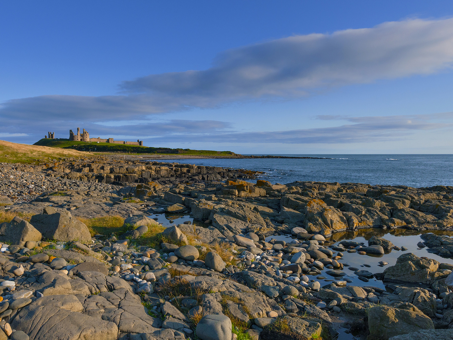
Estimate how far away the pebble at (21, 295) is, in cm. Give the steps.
Edges: (12, 295), (32, 292)
Real span ≈ 34.8 cm
Span in pixels = √((32 − 12)² + (295 − 292)²) = 20 px
Focal length ≈ 280 px
Depth = focal length × real span ÷ span in pixels = 280 × 34.8 ÷ 20 = 487.2 cm
